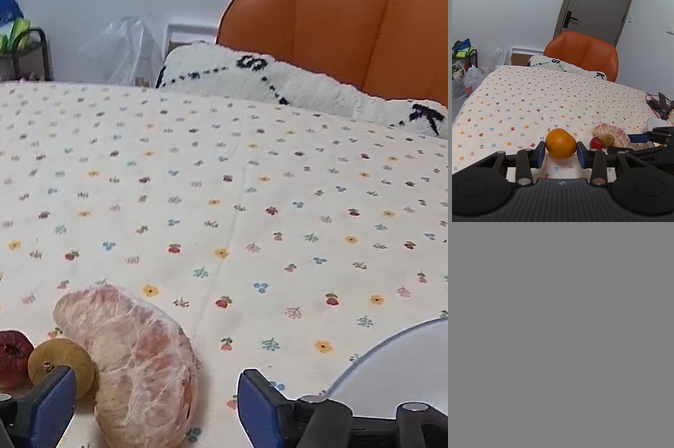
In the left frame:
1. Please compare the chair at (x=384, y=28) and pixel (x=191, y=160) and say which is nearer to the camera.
pixel (x=191, y=160)
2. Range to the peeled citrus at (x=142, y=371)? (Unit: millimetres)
approx. 174 mm
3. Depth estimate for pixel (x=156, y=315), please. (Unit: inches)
approx. 8 in
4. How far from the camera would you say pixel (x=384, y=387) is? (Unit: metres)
approx. 0.16 m
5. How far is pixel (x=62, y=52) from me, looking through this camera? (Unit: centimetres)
approx. 176 cm
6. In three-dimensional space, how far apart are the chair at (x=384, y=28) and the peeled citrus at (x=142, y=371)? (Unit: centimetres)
approx. 69 cm
